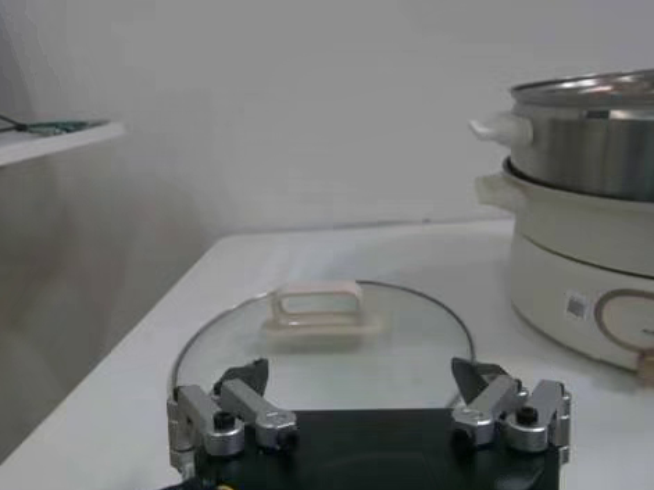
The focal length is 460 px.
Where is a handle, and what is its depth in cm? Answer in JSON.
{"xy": [504, 128], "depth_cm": 39.7}
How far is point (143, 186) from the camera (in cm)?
80.4
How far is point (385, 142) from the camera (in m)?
0.73
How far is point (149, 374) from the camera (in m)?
0.44
